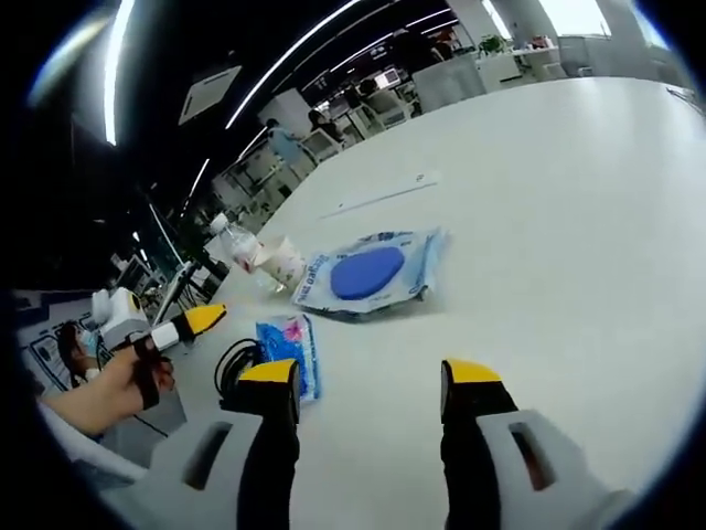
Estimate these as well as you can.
what is distance of the floral packet located at (290, 343) to the camera
Roughly is fine. -> 28 cm.
does the camera sit more than 100 cm from pixel (207, 102)
Return a boolean. -> True
Can you tell if the pad packet located at (368, 274) is more than 20 cm away from the camera? Return a boolean. -> True
How far is pixel (286, 341) from me, looking through this camera? Roughly is fine. -> 28 cm.
Please compute the straight-line distance between pixel (285, 101) and the pad packet located at (368, 274). Roughly is fine. -> 635 cm.
